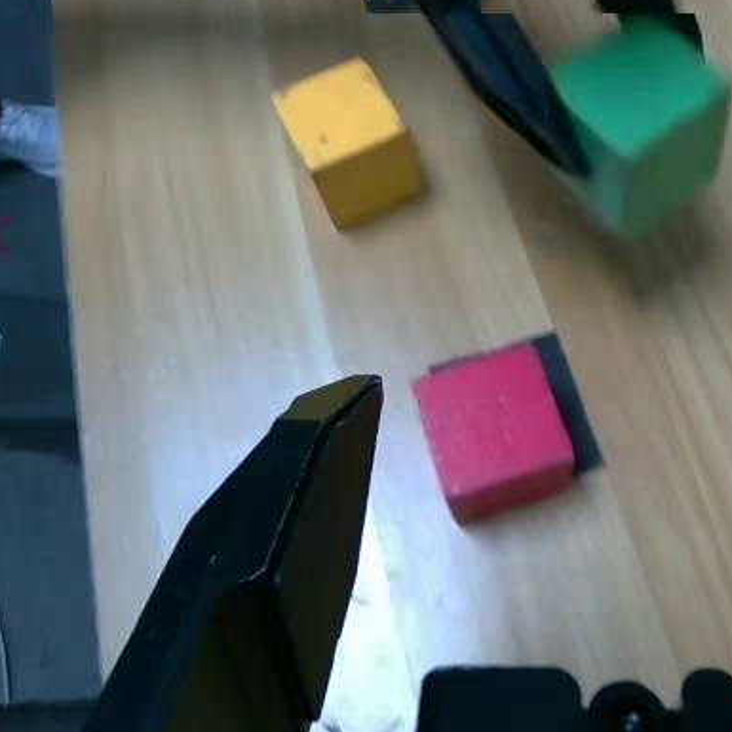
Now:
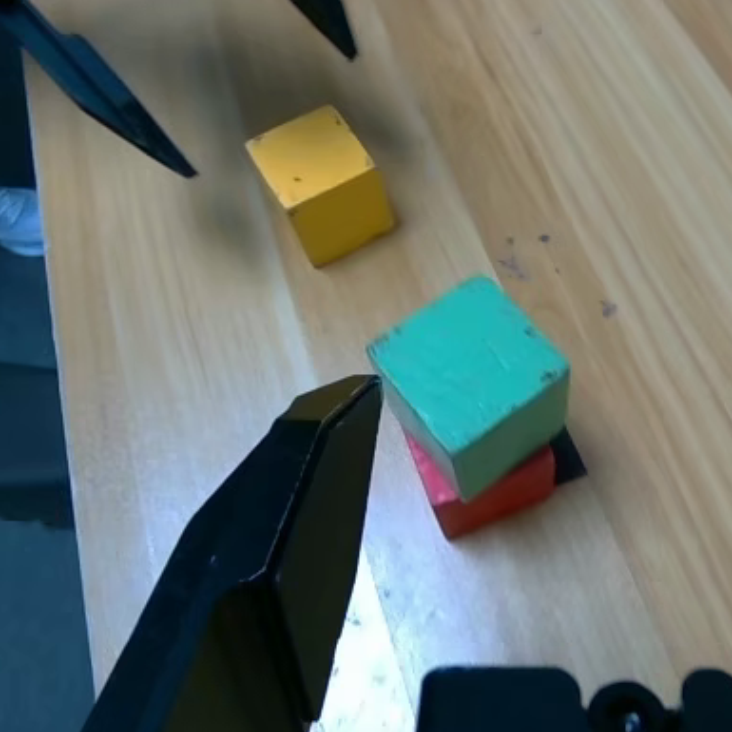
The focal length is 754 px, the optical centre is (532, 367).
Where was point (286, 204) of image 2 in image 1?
[310, 164]
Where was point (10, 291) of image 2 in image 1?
[34, 215]
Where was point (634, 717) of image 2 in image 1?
on the gripper
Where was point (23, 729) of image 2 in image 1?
[39, 644]
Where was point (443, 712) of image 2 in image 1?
on the gripper
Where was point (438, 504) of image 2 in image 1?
[450, 493]
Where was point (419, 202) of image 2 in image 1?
[448, 167]
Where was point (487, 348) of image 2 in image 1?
moved
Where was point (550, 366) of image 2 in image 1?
moved
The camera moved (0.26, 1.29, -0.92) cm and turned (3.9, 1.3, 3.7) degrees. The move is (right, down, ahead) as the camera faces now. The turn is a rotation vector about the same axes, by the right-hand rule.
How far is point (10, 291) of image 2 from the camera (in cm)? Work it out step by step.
Same point in image 1: (34, 215)
Lens distortion: small
With the camera's turn undone = (34, 215) rotated by (-3.9, -1.3, -3.7) degrees = (7, 299)
Shift in y = 299 - 291 = 8 px, too small to triangulate
Depth ≈ 126.5 cm
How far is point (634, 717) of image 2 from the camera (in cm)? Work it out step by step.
Same point in image 1: it moves with the camera, so can't triangulate
Depth ≈ 6.3 cm
